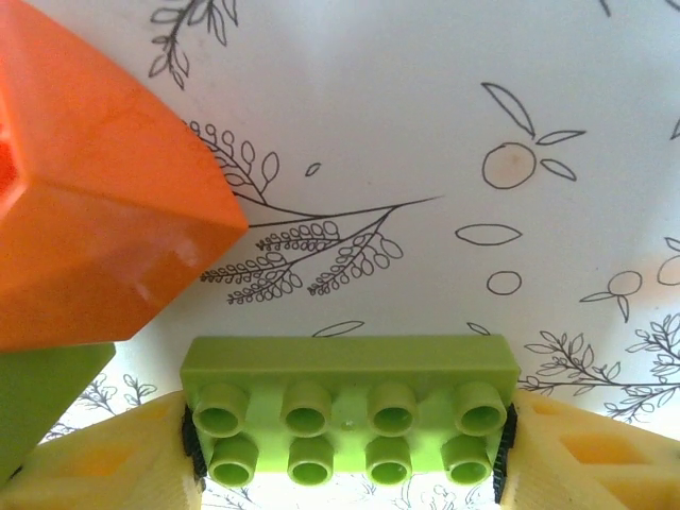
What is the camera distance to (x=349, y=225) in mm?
72

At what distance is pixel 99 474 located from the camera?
0.063m

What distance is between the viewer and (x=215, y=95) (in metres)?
0.061

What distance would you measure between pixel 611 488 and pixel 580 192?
0.146 feet

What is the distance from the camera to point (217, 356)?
8.0cm

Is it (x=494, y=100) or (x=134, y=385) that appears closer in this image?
(x=494, y=100)

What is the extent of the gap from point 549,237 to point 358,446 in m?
0.057

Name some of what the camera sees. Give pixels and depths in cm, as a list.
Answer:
- floral-printed tabletop (531, 96): 6.1 cm
- orange plastic brick (97, 213): 4.3 cm

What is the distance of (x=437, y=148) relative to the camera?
65 millimetres

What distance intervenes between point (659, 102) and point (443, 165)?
0.033 metres

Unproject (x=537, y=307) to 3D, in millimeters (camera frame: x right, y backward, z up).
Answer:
(38, -80, -10)

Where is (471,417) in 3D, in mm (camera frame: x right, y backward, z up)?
(25, -80, -32)

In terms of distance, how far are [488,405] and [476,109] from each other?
0.169 feet

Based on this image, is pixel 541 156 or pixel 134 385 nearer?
pixel 541 156

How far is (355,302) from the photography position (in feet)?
0.261

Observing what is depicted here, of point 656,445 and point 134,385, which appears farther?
point 134,385

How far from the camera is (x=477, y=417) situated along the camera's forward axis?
80mm

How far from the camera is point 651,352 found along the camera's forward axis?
8.6 cm
